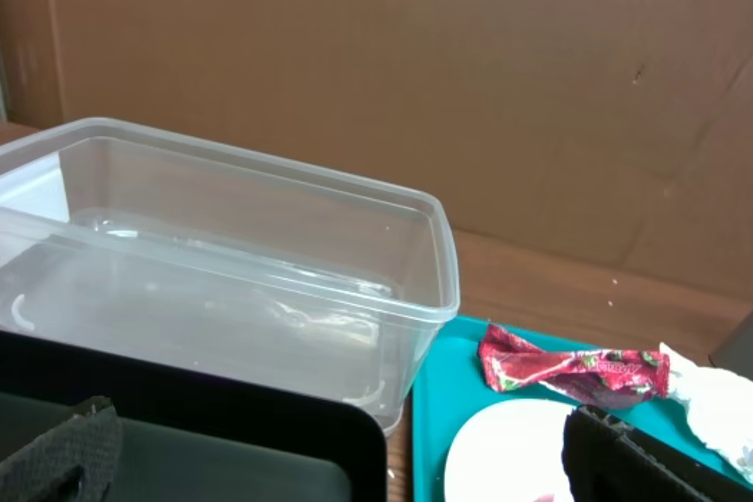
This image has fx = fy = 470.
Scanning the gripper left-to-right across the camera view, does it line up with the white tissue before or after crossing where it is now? after
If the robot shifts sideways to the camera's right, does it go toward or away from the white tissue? toward
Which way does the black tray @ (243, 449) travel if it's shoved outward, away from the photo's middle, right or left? left
